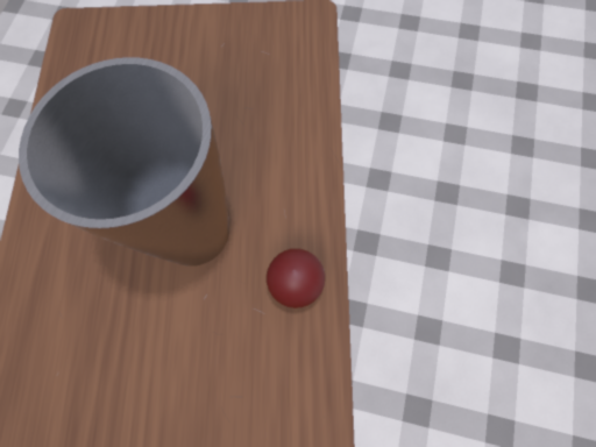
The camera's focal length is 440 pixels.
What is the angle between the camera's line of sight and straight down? Roughly 20°
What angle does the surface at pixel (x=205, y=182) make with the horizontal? Roughly 85°
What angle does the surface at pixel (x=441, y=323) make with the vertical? Roughly 90°
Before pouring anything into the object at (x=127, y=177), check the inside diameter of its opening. Roughly 8 centimeters
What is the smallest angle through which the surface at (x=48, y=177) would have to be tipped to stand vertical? Roughly 4°
